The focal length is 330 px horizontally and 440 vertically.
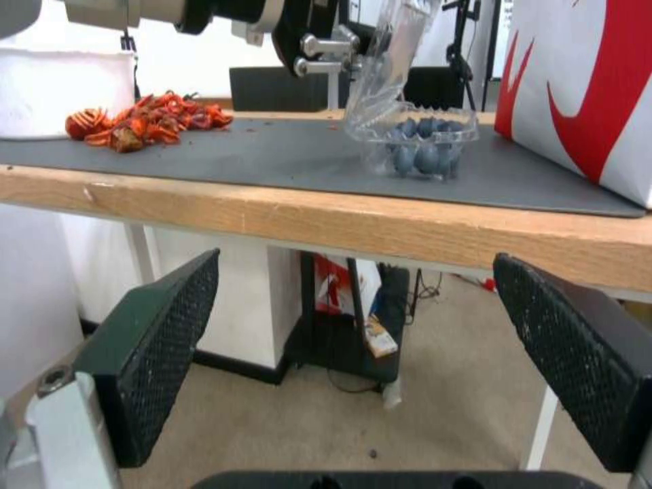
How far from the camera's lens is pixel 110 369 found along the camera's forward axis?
0.234 feet

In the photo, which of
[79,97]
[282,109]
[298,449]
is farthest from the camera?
[298,449]

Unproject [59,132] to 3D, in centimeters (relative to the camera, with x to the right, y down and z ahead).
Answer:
(-38.3, -12.3, 46.3)

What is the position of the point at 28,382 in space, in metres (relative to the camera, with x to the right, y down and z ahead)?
(-1.174, 0.394, 1.276)

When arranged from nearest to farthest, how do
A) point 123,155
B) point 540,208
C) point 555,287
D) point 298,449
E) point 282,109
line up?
1. point 555,287
2. point 540,208
3. point 123,155
4. point 282,109
5. point 298,449

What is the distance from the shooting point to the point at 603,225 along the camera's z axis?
0.605 feet

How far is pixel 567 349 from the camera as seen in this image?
8.4cm

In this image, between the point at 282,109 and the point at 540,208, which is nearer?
the point at 540,208

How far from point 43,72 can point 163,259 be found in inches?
33.21

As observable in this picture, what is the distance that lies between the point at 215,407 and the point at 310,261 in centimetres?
51.4

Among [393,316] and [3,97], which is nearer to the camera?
[3,97]

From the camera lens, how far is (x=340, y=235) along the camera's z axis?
0.719ft

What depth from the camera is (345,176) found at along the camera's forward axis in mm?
272

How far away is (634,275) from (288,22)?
234 millimetres

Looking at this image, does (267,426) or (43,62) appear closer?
(43,62)

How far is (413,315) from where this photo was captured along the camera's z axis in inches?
62.11

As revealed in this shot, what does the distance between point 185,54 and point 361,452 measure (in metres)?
1.034

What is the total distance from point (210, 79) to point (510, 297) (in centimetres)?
98.7

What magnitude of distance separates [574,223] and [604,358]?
0.464ft

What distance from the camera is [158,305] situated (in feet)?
0.293

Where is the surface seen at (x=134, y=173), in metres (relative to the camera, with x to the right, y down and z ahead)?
(-0.182, -0.052, 0.305)

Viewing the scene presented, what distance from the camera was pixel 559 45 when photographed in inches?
11.21

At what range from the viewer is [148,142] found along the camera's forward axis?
413 mm
